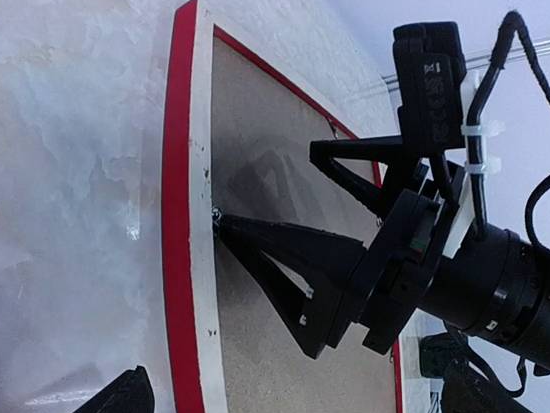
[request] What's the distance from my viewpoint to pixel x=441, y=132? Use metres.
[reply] I'd say 0.124 m.
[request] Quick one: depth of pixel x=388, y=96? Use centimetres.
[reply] About 72.2 cm from the camera.
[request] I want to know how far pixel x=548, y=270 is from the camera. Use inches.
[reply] It's 5.1 in away.
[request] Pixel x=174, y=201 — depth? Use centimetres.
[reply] Maybe 16.3 cm.
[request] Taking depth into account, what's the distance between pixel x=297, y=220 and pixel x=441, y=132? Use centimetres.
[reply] Approximately 14.4 cm.
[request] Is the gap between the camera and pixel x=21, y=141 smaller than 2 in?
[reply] No.
